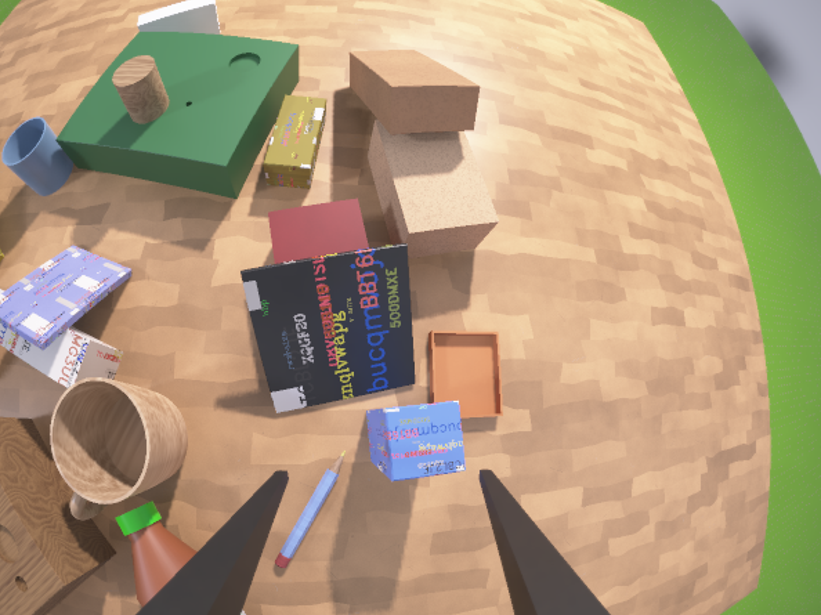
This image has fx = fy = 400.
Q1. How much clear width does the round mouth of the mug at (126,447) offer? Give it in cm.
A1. 6.9 centimeters

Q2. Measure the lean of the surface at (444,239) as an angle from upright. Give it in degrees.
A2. 0 degrees

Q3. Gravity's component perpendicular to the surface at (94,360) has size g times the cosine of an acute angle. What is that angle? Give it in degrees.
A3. 90 degrees

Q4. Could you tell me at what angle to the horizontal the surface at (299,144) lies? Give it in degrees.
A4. 0 degrees

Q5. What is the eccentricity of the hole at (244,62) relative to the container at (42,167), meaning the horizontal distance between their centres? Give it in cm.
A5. 21.3 centimeters

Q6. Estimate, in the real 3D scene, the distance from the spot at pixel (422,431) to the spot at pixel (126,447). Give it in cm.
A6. 21.2 centimeters

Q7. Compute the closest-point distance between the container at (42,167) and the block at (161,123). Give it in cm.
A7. 0.6 centimeters

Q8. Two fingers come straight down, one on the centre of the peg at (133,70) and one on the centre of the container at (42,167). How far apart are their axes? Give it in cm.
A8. 12.8 centimeters

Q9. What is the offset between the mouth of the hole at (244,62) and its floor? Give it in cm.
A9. 0.5 centimeters

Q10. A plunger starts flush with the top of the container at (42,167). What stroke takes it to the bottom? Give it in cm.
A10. 5.3 centimeters

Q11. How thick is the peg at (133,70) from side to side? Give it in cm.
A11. 3.5 centimeters

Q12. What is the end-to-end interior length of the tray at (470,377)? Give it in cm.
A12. 6.0 centimeters

